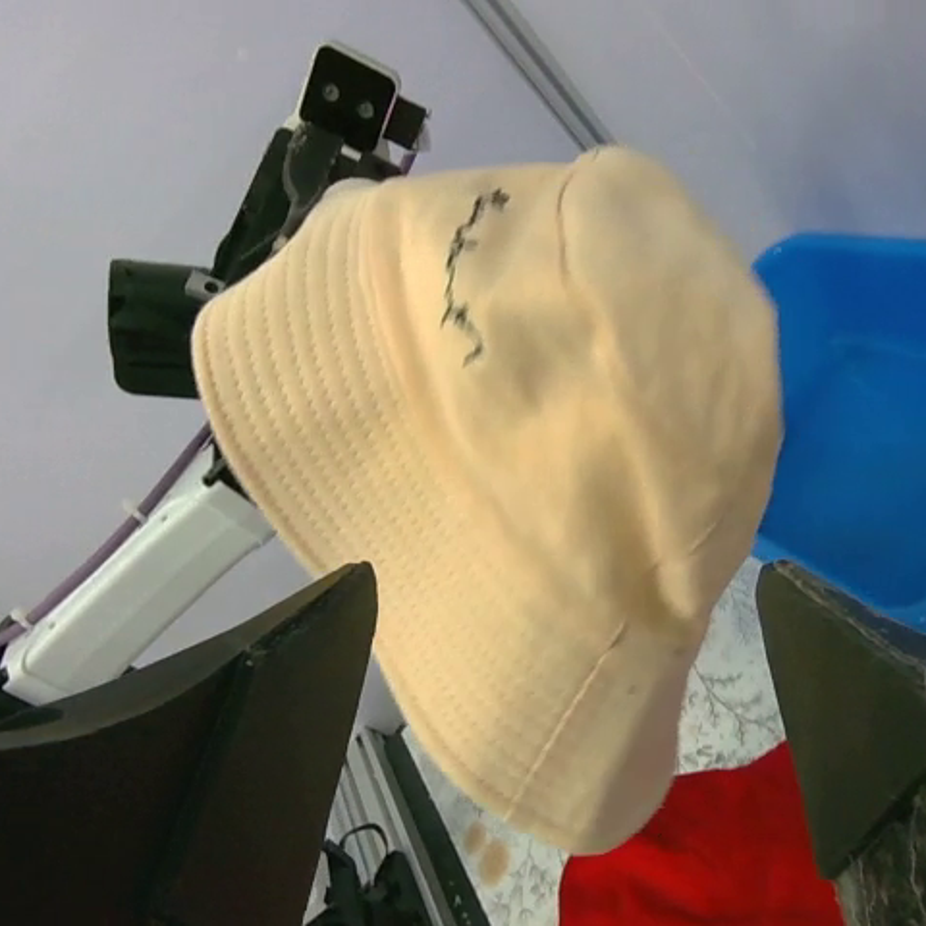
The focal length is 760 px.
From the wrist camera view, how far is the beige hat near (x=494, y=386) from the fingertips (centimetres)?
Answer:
Around 9 centimetres, I'd say.
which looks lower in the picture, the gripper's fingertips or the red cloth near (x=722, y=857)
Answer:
In the picture, the red cloth near (x=722, y=857) appears lower than the gripper's fingertips.
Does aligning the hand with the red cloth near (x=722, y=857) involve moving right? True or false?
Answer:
true
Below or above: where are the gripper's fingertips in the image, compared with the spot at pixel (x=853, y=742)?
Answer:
The gripper's fingertips appear above the spot at pixel (x=853, y=742) in the image.
